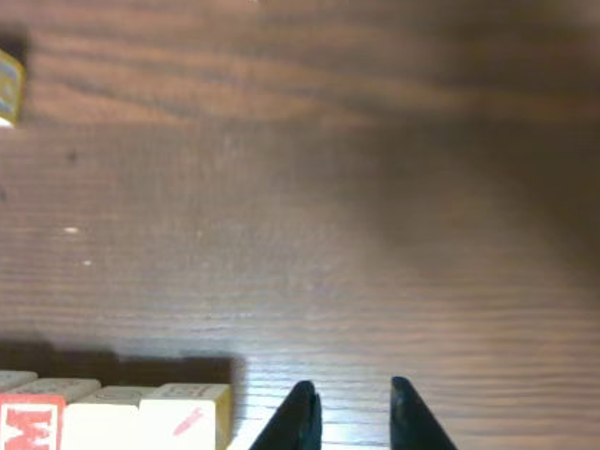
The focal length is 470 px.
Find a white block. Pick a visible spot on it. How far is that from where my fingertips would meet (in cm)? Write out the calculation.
Where the fingertips would meet: at (343, 419), depth ~ 9.5 cm
White block: at (101, 434), depth ~ 18.7 cm
Forward = object depth - fingertip depth = 18.7 - 9.5 = 9.2 cm
Right of the fingertips ~ -9.8 cm
Down from the fingertips ~ 4.1 cm
Total distance = sqrt(forward**2 + right**2 + down**2) = sqrt(9.2**2 + (-9.8)**2 + 4.1**2) = 14.1 cm
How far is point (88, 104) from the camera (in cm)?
22.4
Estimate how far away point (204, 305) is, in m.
0.22
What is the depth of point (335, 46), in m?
0.23
